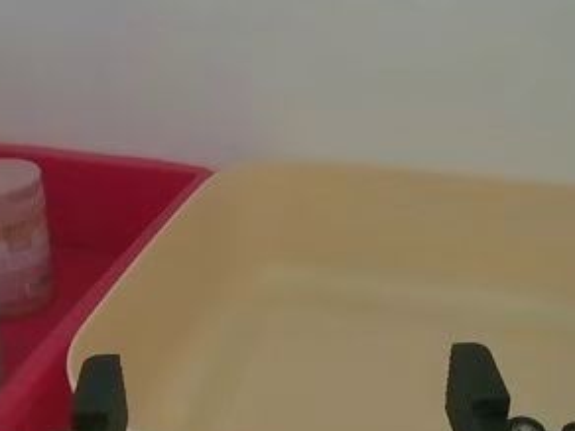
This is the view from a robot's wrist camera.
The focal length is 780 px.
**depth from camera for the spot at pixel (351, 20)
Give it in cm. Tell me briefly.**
The distance from the camera to the spot at pixel (351, 20) is 42.8 centimeters.

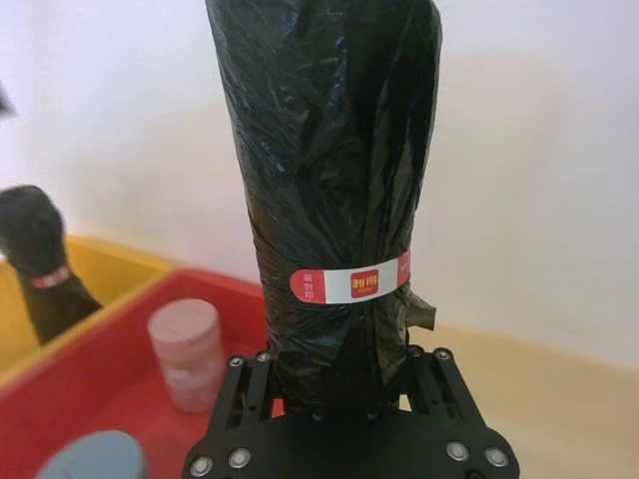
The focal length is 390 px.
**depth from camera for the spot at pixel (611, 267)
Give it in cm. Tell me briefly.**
The distance from the camera to the spot at pixel (611, 267) is 23.9 centimeters.

